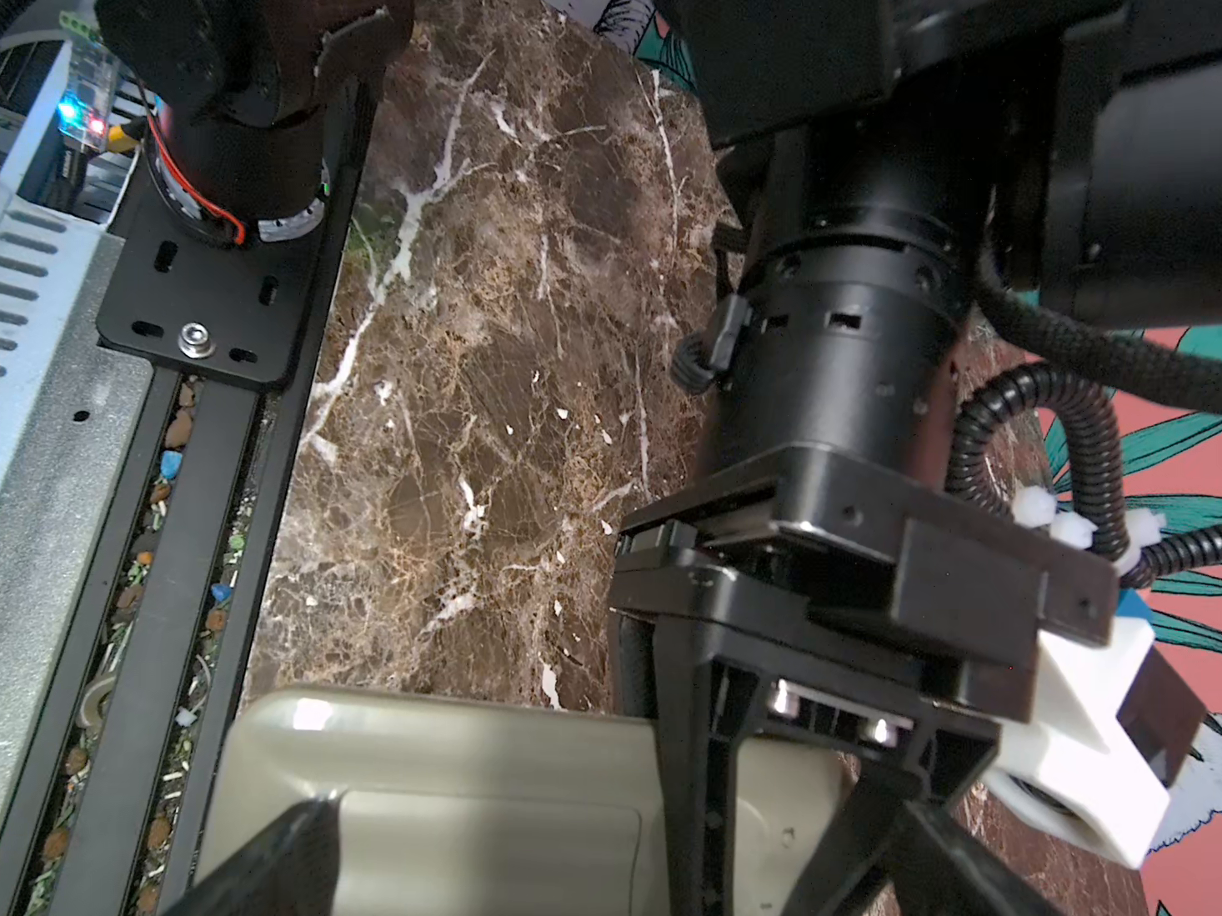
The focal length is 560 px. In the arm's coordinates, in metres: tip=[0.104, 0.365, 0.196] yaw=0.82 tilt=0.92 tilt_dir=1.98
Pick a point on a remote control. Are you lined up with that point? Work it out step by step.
Remote control: pixel (490, 844)
Spot straight below the gripper: (566, 824)
Error right in the image ≈ -0.013 m
Error up in the image ≈ -0.002 m
Image right, in the arm's axes = (cos(yaw), sin(yaw)) = (cos(0.82), sin(0.82)) = (0.682, 0.731)
Image up, in the arm's axes = (-sin(yaw), cos(yaw)) = (-0.731, 0.682)
Move = error right × image right + error up × image up = -0.013 × (0.682, 0.731) + (-0.002) × (-0.731, 0.682) = (-0.007, -0.011) m
New position = tip + move = (0.104, 0.365) + (-0.007, -0.011) = (0.097, 0.354) m
Length of the move = √((-0.007)² + (-0.011)²) = 0.013 m
Lined up (within 0.02 m)? 0.013 < 0.02, so yes
